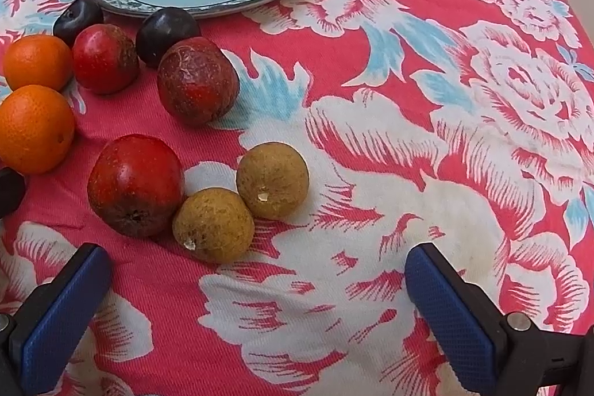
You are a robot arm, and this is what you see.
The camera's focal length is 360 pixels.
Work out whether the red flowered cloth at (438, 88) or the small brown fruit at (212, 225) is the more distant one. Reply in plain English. Comparing the small brown fruit at (212, 225) and the red flowered cloth at (438, 88), the more distant object is the red flowered cloth.
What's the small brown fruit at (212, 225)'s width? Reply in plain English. To grasp the small brown fruit at (212, 225), the gripper must open about 2.3 cm.
